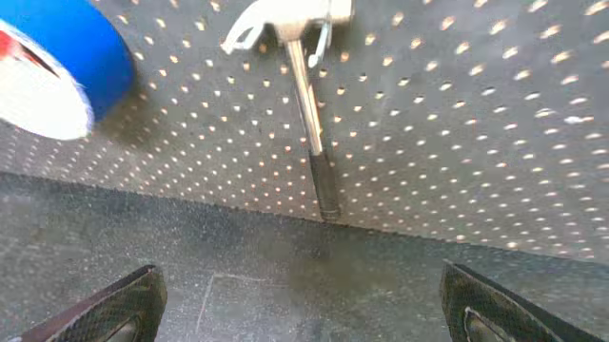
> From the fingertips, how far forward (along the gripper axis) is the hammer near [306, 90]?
About 13.5 centimetres, forward only.
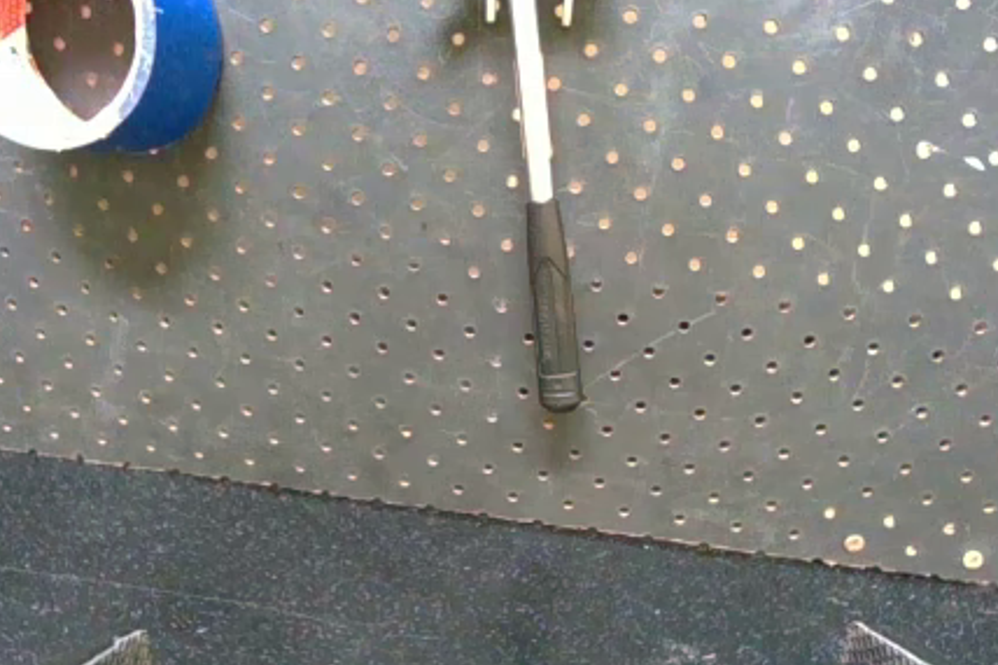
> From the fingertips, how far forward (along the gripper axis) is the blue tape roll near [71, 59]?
About 27.3 centimetres, forward only.
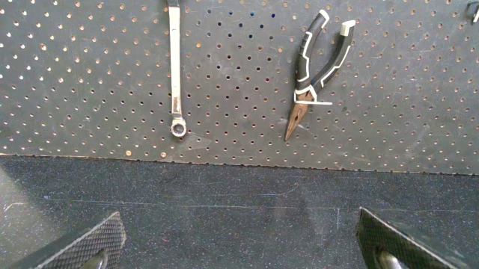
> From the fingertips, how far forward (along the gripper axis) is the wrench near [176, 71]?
About 24.0 centimetres, forward only.
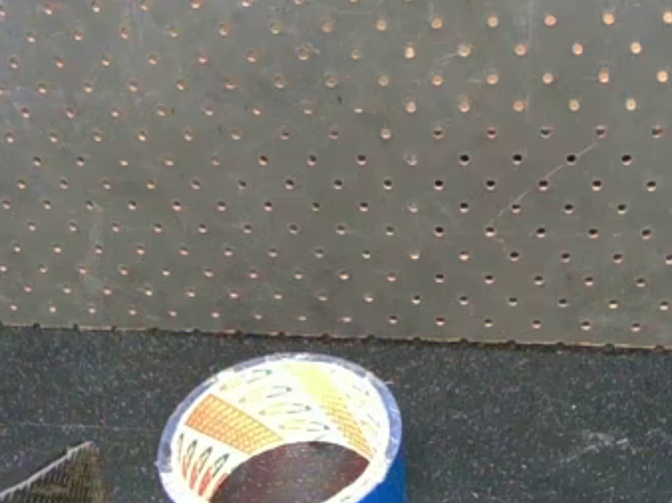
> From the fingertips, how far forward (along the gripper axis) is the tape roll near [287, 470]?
About 13.7 centimetres, forward only.
